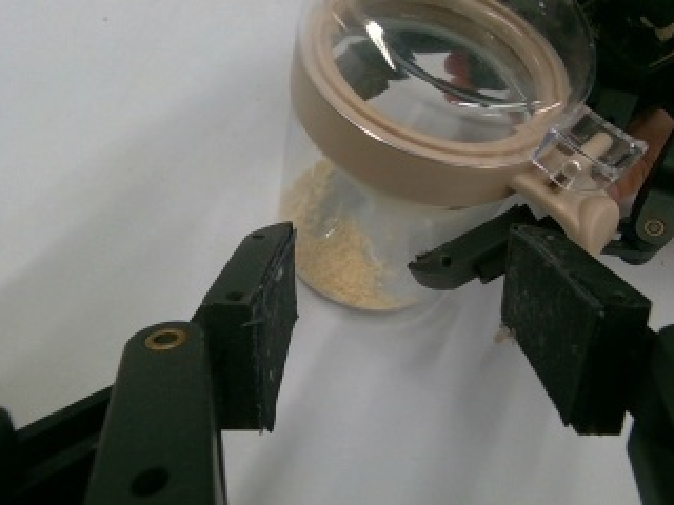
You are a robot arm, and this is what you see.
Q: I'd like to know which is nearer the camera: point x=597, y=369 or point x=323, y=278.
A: Point x=597, y=369
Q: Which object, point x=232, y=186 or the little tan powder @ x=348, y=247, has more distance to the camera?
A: Point x=232, y=186
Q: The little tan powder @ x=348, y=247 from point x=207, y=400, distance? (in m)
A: 0.113 meters
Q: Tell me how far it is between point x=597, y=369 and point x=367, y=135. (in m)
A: 0.079 meters
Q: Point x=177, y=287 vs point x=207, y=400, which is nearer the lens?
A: Point x=207, y=400
